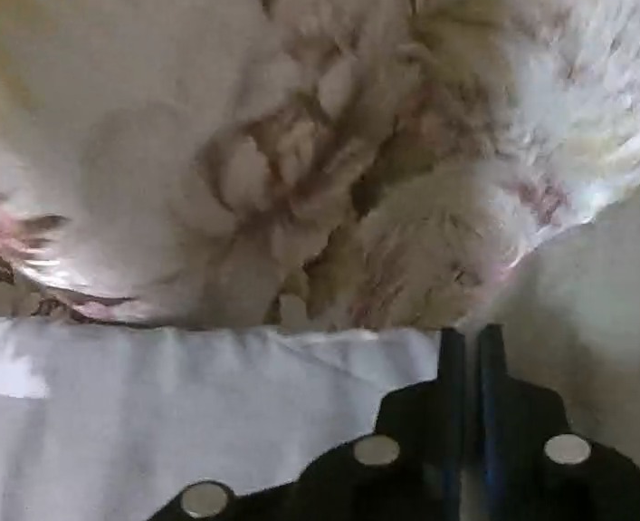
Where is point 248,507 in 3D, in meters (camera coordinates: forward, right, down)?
(0.078, -0.012, 0.037)

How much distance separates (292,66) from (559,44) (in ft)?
0.37

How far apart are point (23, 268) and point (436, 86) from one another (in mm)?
197

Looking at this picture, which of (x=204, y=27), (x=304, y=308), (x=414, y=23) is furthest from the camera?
(x=304, y=308)

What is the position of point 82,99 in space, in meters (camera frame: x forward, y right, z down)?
(0.124, -0.060, -0.036)

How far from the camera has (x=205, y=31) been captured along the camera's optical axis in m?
0.14

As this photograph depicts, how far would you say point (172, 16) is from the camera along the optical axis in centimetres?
12.9

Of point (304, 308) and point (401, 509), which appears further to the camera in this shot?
point (304, 308)

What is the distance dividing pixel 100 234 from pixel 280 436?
0.08m

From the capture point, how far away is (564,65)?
0.21 meters

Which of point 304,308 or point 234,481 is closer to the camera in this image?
point 234,481

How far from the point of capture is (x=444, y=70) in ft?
0.80

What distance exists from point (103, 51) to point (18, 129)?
0.091 feet

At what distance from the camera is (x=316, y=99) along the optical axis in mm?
201

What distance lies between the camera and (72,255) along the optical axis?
6.43 inches

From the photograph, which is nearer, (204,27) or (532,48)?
(204,27)

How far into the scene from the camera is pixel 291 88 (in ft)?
0.61

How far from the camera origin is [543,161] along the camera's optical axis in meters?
0.27

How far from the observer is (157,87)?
14.0 cm

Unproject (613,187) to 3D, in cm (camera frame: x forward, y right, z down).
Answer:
(24.2, 14.1, -3.4)

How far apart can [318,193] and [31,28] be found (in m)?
0.15

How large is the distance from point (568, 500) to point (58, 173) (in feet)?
0.44

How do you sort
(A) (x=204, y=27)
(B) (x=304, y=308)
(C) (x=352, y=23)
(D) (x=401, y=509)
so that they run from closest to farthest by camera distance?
1. (D) (x=401, y=509)
2. (A) (x=204, y=27)
3. (C) (x=352, y=23)
4. (B) (x=304, y=308)
